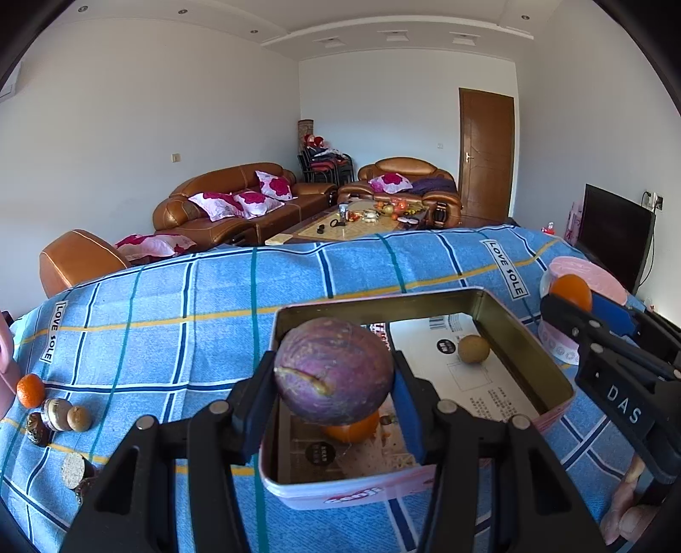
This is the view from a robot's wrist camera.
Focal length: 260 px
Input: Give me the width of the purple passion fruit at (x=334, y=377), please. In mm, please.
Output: 46
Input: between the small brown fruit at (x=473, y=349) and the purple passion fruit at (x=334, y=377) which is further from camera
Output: small brown fruit
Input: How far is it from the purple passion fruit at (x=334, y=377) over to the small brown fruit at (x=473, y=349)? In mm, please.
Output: 165
